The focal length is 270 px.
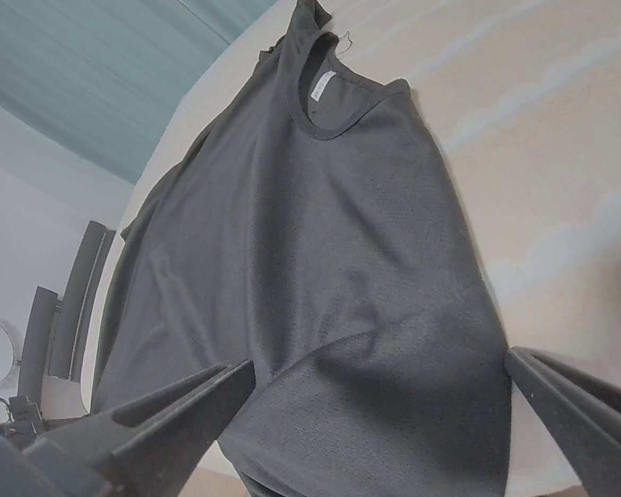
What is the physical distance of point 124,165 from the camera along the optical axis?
216.0 centimetres

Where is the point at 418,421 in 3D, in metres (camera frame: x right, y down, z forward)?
(0.033, 0.058, 0.077)

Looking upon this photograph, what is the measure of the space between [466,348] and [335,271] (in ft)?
0.232

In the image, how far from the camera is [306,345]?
5.13 inches

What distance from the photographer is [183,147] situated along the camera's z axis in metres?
0.591

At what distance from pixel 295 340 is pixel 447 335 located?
0.076m

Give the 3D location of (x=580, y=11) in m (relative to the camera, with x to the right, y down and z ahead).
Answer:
(0.154, -0.144, 0.075)

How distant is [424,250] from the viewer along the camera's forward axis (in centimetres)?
10.3

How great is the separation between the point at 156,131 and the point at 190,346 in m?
2.214

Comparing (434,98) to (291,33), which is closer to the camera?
(434,98)

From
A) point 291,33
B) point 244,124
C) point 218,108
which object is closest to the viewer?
point 291,33

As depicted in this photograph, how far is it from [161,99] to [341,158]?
6.769ft

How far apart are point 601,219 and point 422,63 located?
0.154m

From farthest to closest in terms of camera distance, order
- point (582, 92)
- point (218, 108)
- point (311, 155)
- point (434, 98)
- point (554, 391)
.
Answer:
1. point (218, 108)
2. point (311, 155)
3. point (434, 98)
4. point (582, 92)
5. point (554, 391)

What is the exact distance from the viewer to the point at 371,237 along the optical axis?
0.126 metres

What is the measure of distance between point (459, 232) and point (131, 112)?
7.683 ft

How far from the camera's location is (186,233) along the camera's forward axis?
31.4 cm

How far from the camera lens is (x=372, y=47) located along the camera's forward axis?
205mm

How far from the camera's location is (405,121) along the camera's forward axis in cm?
13.6

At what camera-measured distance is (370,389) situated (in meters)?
0.095

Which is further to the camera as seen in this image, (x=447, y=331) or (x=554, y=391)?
(x=447, y=331)

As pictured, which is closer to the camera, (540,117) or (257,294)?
(540,117)

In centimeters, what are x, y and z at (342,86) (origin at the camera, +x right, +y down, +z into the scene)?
(2.1, -13.1, 20.0)
